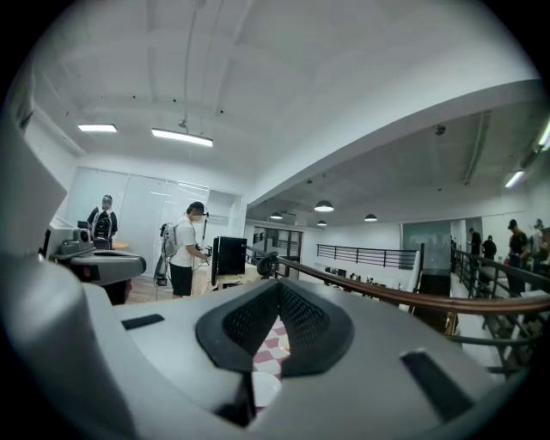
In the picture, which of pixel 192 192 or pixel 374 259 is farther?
pixel 374 259

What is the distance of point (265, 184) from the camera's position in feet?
8.756

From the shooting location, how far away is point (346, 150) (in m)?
1.075

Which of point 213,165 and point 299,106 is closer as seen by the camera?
point 299,106

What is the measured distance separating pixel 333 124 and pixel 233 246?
5.983ft

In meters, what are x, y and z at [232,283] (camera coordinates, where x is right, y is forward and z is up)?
(-0.526, 1.319, -0.747)

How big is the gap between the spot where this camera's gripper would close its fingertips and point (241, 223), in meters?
3.510

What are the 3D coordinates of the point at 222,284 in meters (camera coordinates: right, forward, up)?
(-0.625, 1.259, -0.736)

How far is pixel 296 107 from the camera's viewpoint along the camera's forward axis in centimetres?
186.7

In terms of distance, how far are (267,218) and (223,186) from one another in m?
3.707

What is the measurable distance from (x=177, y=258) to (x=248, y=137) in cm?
302.3

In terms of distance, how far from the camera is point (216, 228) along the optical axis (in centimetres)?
358.5

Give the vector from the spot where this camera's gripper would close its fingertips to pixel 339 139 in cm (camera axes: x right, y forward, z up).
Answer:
(59.0, 98.3, 80.7)

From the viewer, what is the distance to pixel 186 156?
2739 mm

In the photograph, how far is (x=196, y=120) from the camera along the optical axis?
224.4 centimetres

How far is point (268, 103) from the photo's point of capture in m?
2.067

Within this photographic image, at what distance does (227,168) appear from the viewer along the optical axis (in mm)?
3305

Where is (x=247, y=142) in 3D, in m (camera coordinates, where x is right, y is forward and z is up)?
(-0.845, 3.081, 1.965)

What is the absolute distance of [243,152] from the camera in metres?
3.472

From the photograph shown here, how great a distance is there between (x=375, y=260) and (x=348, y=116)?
6.724 meters

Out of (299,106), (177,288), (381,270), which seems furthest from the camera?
(381,270)

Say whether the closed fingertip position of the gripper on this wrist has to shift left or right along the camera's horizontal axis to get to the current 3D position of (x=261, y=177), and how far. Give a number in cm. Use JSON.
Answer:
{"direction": "left", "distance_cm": 40.9}

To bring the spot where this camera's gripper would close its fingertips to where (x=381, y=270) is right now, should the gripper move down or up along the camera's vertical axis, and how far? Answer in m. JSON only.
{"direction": "down", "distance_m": 2.508}

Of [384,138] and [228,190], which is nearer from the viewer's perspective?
[384,138]

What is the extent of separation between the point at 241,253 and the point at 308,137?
5.750 feet

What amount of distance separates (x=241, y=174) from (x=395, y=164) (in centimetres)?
447.0

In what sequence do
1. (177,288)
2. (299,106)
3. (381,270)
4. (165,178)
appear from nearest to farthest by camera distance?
(177,288) → (299,106) → (165,178) → (381,270)
